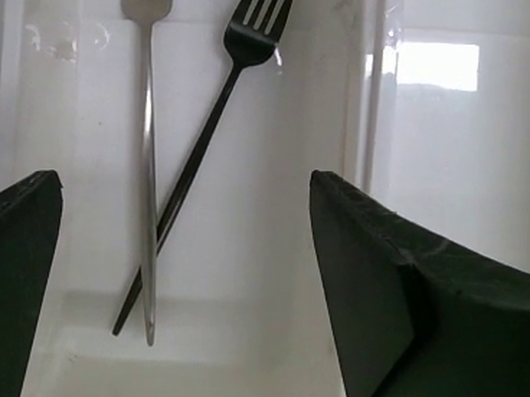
**How far are the pincers' tips from the slim black metal fork @ (228, 85)? Reply in plain English.**
The separation between the fingertips and the slim black metal fork @ (228, 85) measures 14.9 centimeters.

**left or right to line up w/ the slim silver metal fork @ (147, 128)? Reply in plain English.**
In this image, the slim silver metal fork @ (147, 128) sits on the gripper's left.

**How much more must the gripper move forward for its fingers to be level with the slim silver metal fork @ (147, 128)? Reply in plain English.**
The approach-axis offset between the TCP and the slim silver metal fork @ (147, 128) is 10.2 centimeters.

